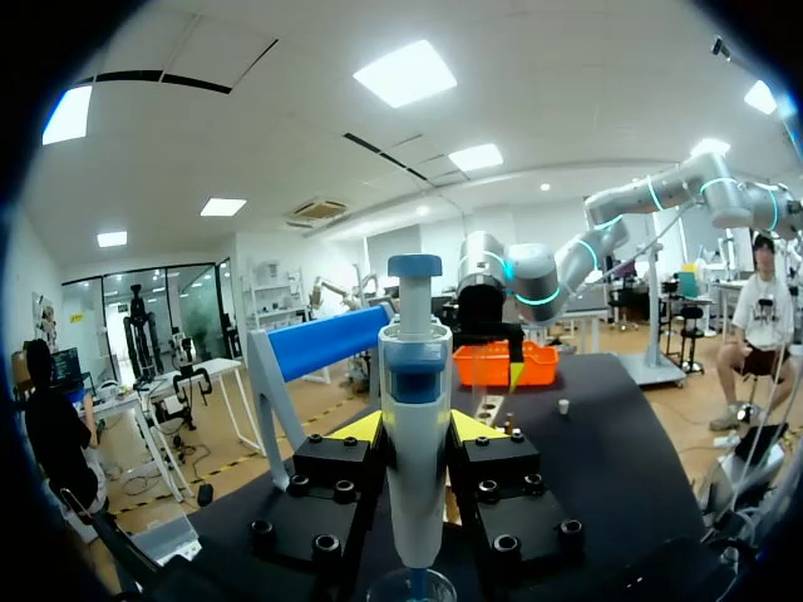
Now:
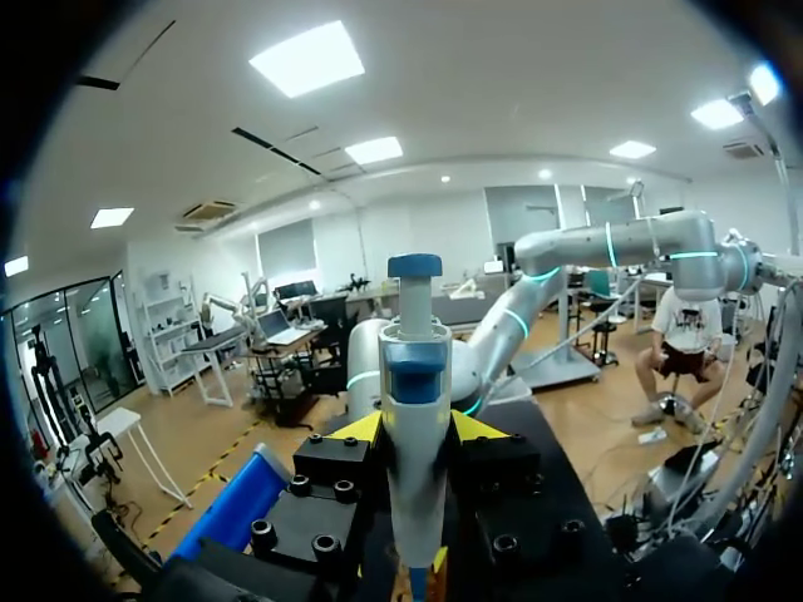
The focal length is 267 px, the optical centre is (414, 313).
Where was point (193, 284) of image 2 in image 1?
[302, 275]
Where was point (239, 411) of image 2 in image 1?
[335, 388]
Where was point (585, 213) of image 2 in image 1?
[677, 220]
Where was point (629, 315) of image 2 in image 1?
[718, 329]
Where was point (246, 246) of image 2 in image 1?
[355, 247]
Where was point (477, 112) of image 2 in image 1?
[563, 117]
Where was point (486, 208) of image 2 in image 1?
[585, 217]
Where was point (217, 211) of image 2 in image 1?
[328, 211]
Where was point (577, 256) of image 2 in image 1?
[631, 204]
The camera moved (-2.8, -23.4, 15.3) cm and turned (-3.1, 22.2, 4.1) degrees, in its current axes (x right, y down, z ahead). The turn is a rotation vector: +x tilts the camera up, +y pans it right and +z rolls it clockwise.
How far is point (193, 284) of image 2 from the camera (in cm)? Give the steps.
Match in image 1: (302, 275)
Lens distortion: too large to triangulate
Estimated depth ≈ 363.4 cm
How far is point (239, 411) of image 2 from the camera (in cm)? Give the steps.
Match in image 1: (335, 388)
Lens distortion: too large to triangulate
Estimated depth ≈ 231.1 cm
